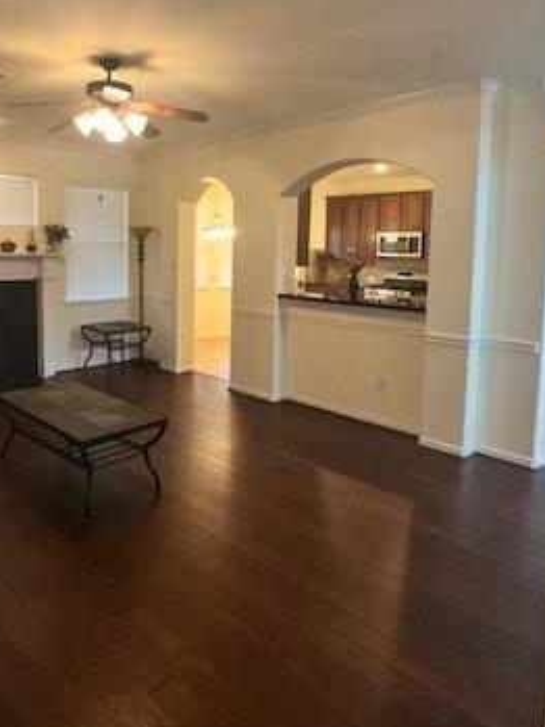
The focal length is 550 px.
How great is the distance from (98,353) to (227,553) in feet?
14.3

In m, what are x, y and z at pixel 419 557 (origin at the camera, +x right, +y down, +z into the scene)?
(0.70, 0.93, 3.01)

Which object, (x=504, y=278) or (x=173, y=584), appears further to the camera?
(x=504, y=278)

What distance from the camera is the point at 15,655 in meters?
2.10

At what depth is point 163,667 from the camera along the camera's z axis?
2.13 metres

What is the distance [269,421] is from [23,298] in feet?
9.94

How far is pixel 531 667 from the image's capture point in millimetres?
2355

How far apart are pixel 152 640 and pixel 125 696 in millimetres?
268

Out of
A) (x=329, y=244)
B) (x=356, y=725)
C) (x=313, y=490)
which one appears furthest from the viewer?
(x=329, y=244)

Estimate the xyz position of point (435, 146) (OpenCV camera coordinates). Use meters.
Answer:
(1.19, -1.64, 4.11)

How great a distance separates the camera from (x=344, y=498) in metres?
3.57

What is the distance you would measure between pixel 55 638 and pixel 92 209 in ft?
16.6

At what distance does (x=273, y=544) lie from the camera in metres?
2.99

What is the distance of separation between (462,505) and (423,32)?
271cm

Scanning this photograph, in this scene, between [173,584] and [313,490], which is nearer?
[173,584]

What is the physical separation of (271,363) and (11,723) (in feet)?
12.9

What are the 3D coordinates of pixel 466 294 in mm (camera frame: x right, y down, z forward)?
(1376, -537, 4184)

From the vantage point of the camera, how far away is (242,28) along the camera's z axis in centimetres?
267

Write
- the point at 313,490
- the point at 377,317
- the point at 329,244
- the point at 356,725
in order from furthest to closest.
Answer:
the point at 329,244 → the point at 377,317 → the point at 313,490 → the point at 356,725

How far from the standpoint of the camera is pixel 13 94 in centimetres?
375

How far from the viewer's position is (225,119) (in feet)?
15.7

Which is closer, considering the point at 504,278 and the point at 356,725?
the point at 356,725

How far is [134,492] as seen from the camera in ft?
11.3
